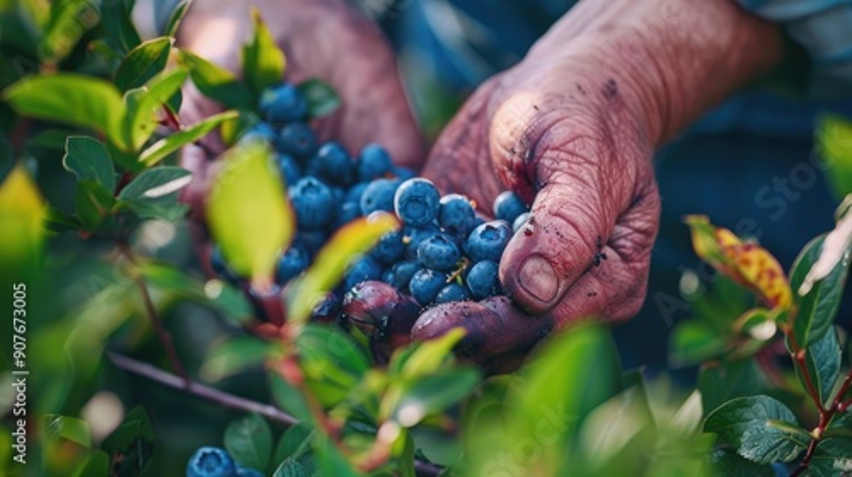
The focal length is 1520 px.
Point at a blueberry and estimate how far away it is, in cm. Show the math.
Pixel: (312, 203)
Edge pixels: (304, 178), (319, 229)
Size in the image = √((319 − 304)² + (229 − 178)²) = 53 px
Physical size ≈ 1.8 cm
Distance = focal length × physical size / size in the image = 1520 × 1.8 / 53 = 51.6 cm
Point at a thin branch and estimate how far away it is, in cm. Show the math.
Pixel: (201, 390)
Edge pixels: (108, 355), (297, 423)
Size in the image = √((297 − 108)² + (423 − 355)²) = 201 px
Physical size ≈ 6.6 cm
Distance = focal length × physical size / size in the image = 1520 × 6.6 / 201 = 49.9 cm
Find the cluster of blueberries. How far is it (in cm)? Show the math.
Pixel: (368, 189)
Edge pixels: (242, 138), (498, 281)
Size in the image = √((498 − 242)² + (281 − 138)²) = 293 px
Physical size ≈ 9.1 cm
Distance = focal length × physical size / size in the image = 1520 × 9.1 / 293 = 47.2 cm
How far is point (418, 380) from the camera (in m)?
0.35
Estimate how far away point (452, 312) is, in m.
0.43
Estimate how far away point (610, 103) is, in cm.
51.1
